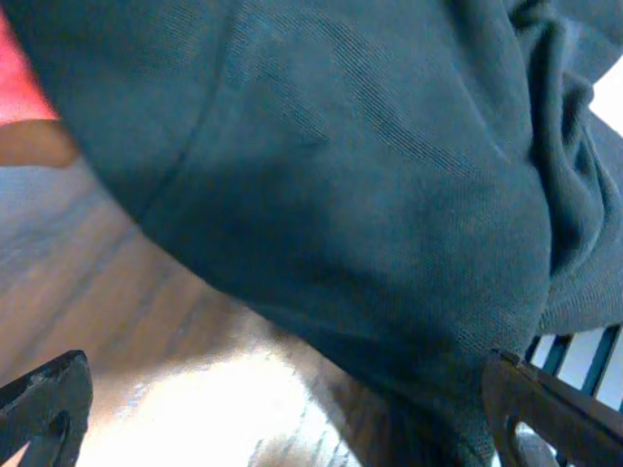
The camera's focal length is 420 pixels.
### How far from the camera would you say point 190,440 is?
Approximately 13.9 centimeters.

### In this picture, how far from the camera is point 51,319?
Estimated at 13.0 centimeters.

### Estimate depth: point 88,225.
13.6 centimeters from the camera.

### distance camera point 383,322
It's 13.6 centimeters away.

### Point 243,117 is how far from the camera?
Somewhere near 13.2 centimeters.

